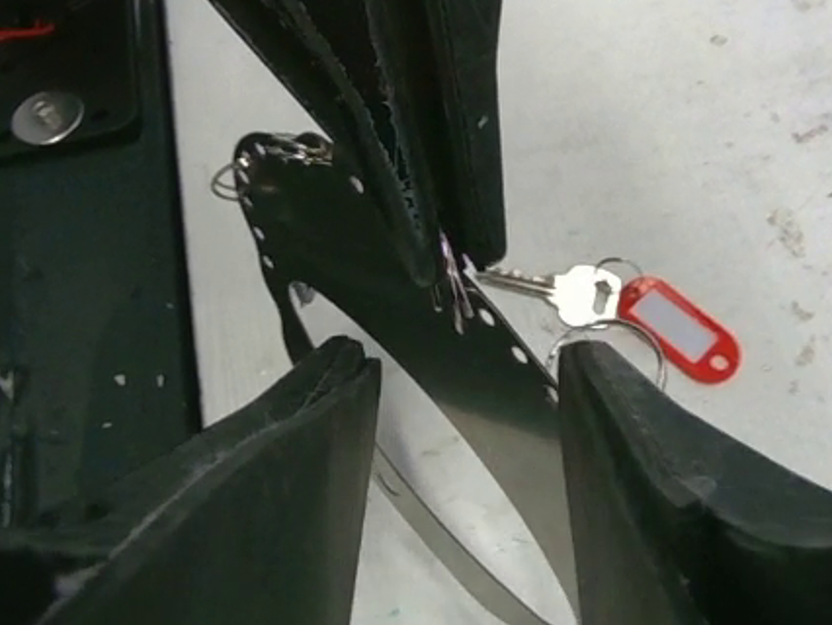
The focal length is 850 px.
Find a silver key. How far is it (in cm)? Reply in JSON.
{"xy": [582, 291], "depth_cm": 31.5}
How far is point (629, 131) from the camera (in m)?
0.352
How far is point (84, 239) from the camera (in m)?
0.333
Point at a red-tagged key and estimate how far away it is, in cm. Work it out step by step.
Location: (698, 342)
Edge pixels: (625, 288), (734, 374)
Span in pixels = √((734 − 625)² + (374 − 288)²) = 139 px
Physical span ≈ 4.9 cm
Depth = focal length × physical span / span in pixels = 850 × 4.9 / 139 = 30.0 cm
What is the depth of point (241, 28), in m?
0.163
